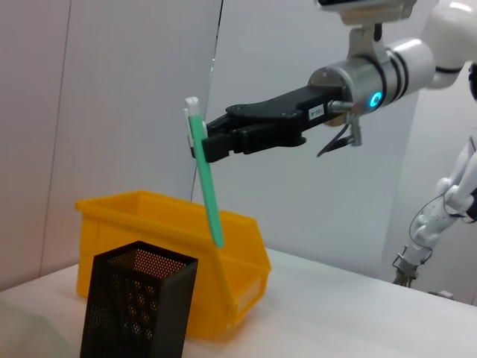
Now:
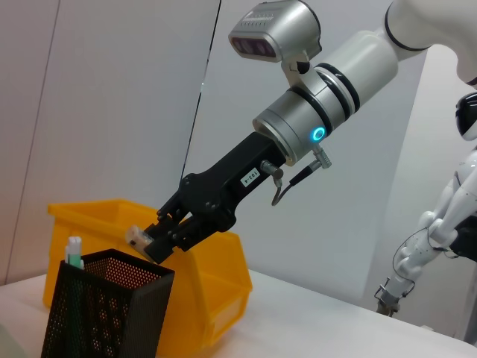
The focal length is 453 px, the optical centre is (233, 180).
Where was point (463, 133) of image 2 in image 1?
[475, 97]
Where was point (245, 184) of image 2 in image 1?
moved
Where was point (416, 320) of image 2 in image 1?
[435, 285]
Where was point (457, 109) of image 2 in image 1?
[470, 73]
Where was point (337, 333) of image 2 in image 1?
[355, 305]
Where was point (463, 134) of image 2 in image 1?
[475, 98]
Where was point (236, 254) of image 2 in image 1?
[254, 237]
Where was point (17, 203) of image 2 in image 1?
[45, 201]
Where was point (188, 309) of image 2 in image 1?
[212, 293]
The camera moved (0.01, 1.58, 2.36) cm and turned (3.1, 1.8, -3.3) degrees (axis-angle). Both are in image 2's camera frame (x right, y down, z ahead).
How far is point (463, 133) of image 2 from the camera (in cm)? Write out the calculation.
Match in image 1: (475, 97)
Lens distortion: small
Without the rotation = (475, 97) rotated by (-3.1, -1.8, 3.3) degrees = (459, 137)
Parallax in x = 459 - 463 = -4 px, too small to triangulate
Depth by eye ≈ 202.6 cm
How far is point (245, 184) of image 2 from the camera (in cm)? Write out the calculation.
Match in image 1: it moved, so can't triangulate
Depth by eye ≈ 41.7 cm
